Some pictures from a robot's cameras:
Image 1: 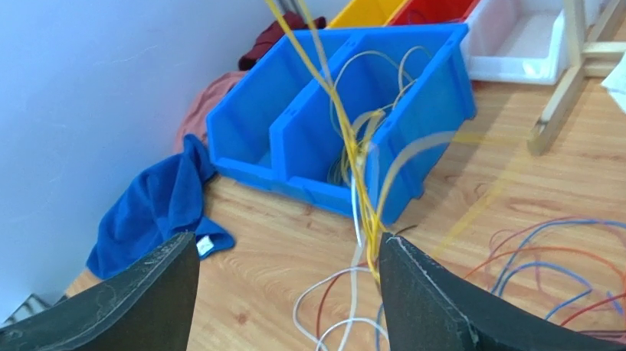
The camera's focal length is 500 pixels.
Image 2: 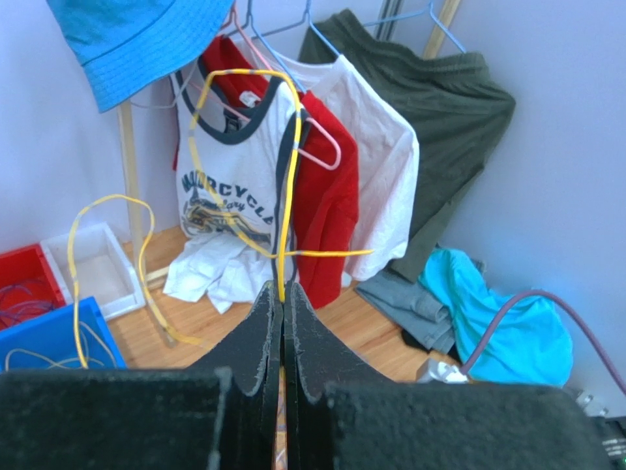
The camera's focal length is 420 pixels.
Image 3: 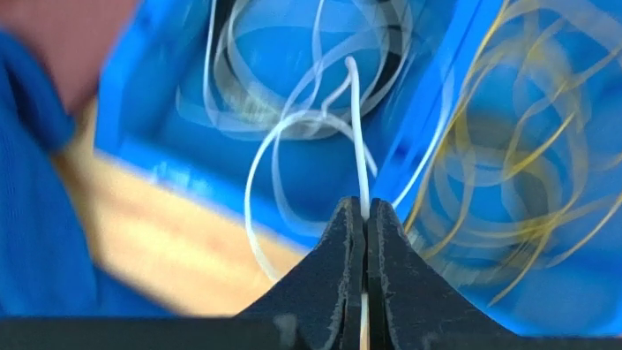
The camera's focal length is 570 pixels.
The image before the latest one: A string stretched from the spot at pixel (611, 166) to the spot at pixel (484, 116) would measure 20.6 cm.
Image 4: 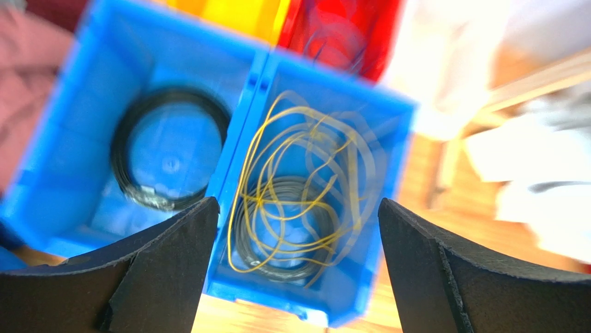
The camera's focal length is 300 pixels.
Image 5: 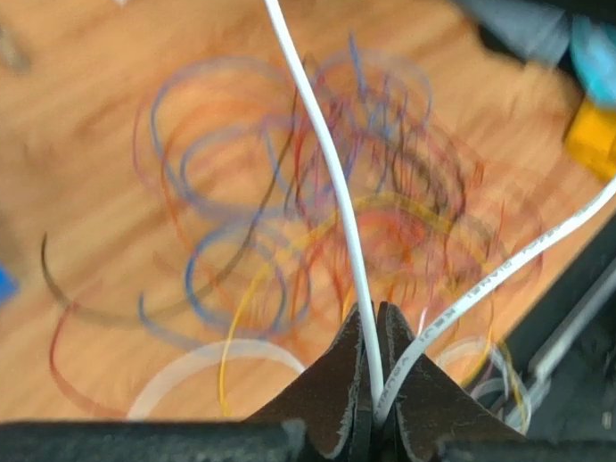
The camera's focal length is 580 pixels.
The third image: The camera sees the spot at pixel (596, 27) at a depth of 37.3 cm.
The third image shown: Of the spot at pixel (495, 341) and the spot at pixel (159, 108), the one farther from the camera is the spot at pixel (159, 108).
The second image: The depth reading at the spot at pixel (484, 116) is 76.0 cm.
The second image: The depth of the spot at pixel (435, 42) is 82.1 cm.
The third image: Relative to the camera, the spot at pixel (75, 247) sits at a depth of 35.2 cm.
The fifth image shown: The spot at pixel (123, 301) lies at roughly 45.0 cm from the camera.
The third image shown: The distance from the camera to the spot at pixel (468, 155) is 40.2 cm.
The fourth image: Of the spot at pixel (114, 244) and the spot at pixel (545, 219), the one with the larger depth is the spot at pixel (545, 219).
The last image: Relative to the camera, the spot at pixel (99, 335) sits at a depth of 43.9 cm.
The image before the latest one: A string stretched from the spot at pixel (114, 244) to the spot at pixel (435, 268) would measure 9.6 cm.
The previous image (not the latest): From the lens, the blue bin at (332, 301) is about 31.6 cm away.
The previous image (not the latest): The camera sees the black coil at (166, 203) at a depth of 33.8 cm.
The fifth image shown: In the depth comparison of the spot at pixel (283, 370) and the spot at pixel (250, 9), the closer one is the spot at pixel (283, 370).
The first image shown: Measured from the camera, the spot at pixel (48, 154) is 76.1 cm away.
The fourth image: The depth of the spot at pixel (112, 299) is 6.6 cm.
